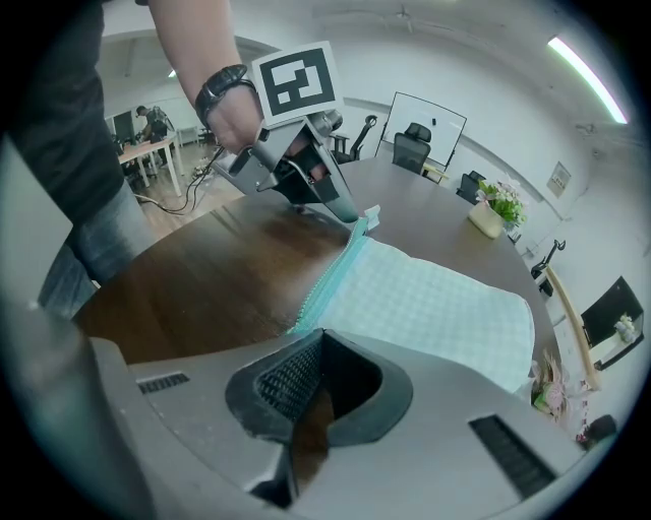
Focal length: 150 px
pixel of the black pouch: not in frame
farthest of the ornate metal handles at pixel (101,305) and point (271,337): no ornate metal handles visible
pouch position in the image: (438,306)
more remote of point (258,209) and point (339,159): point (339,159)
sensor-to-point (396,308) distance (millimeters): 153
